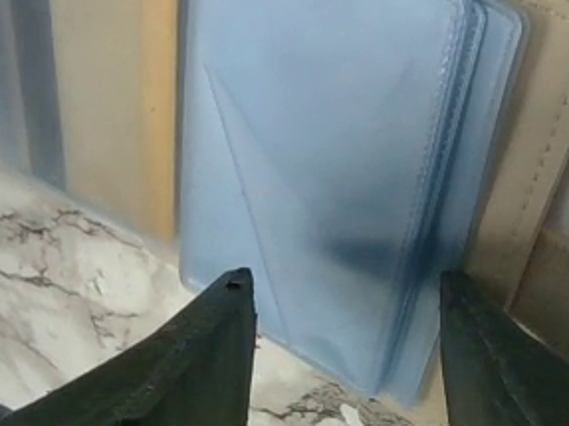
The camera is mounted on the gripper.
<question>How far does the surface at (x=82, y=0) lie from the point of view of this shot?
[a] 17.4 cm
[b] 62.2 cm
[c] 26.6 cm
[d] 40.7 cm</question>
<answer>[a]</answer>
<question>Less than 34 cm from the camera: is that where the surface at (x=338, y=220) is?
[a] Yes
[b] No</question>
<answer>[a]</answer>
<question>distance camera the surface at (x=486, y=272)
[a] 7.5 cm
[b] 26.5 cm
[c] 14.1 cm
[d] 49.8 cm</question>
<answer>[c]</answer>
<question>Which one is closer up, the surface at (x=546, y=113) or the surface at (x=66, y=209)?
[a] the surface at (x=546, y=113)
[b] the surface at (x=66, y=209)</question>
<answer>[a]</answer>
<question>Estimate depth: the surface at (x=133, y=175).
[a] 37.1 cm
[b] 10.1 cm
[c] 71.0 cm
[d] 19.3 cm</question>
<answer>[d]</answer>
